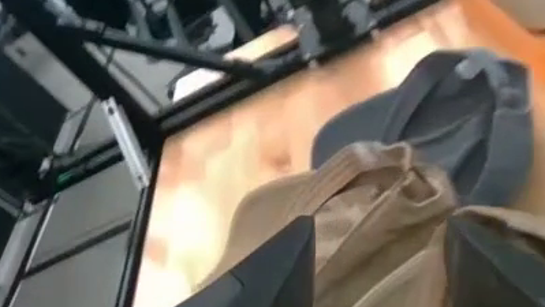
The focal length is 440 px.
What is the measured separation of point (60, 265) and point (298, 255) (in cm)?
269.1

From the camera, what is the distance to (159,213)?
0.677m

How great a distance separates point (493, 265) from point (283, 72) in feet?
2.286

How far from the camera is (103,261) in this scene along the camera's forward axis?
2290 mm

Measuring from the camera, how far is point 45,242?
2770 mm

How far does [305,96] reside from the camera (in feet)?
2.250

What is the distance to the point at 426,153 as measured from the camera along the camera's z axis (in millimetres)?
452

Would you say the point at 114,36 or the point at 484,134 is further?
the point at 114,36

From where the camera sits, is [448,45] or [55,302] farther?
[55,302]

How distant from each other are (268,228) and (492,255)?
0.436 metres

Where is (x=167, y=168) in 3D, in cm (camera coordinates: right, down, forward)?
(-16.8, 2.5, 75.6)

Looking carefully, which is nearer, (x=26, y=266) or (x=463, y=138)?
(x=463, y=138)

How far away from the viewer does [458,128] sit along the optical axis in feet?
1.459

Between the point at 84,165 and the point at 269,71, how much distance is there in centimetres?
41.3

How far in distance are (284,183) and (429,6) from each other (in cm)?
39.2

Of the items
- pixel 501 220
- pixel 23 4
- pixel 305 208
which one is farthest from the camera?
pixel 23 4

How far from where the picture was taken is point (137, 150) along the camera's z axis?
76.2cm

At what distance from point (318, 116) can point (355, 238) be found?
32.8 centimetres

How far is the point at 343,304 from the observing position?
350 millimetres

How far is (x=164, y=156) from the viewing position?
2.601 feet

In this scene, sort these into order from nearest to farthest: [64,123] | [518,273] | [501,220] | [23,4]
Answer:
[518,273] → [501,220] → [23,4] → [64,123]

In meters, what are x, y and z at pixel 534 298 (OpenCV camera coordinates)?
(0.039, 0.021, 0.060)

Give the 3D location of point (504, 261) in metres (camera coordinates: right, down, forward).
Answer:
(0.041, 0.019, 0.073)
